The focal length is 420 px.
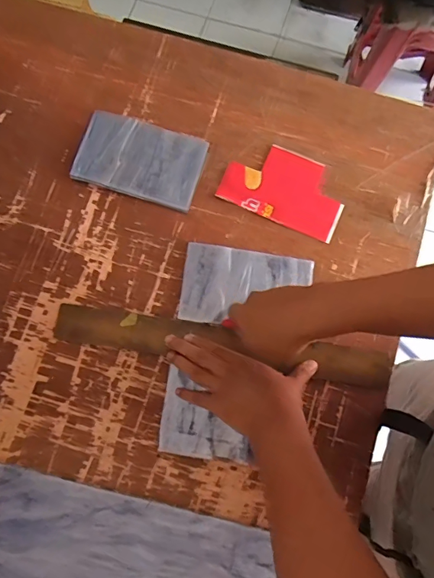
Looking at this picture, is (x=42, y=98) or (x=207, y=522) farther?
(x=42, y=98)

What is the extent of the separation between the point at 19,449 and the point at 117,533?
0.16 m

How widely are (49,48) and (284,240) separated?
456 millimetres

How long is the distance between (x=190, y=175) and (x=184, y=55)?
0.20 meters

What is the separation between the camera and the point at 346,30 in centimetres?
169.8

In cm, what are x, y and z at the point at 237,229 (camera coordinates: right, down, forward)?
(2.9, -8.3, 58.8)

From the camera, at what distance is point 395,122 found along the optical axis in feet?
2.02

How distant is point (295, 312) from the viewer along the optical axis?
415 mm

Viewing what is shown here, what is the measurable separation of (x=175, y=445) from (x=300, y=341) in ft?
0.75

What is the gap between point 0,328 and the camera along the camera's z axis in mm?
560

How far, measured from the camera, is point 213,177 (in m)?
0.60

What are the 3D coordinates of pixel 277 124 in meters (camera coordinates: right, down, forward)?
(0.088, -0.239, 0.613)

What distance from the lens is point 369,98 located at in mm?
617

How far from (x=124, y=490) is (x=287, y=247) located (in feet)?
1.24

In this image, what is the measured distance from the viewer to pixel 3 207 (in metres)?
0.59

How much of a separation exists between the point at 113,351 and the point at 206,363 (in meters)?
0.13

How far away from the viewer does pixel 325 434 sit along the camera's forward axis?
54.4 cm

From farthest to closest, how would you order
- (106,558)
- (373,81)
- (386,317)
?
(373,81)
(106,558)
(386,317)

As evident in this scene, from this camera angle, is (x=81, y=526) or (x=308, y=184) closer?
(x=81, y=526)

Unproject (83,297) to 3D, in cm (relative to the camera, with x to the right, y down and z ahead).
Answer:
(-18.0, 1.2, 56.8)

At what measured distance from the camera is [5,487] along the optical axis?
522 millimetres

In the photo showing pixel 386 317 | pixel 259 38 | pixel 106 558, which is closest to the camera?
pixel 386 317

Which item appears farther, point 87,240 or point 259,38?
point 259,38
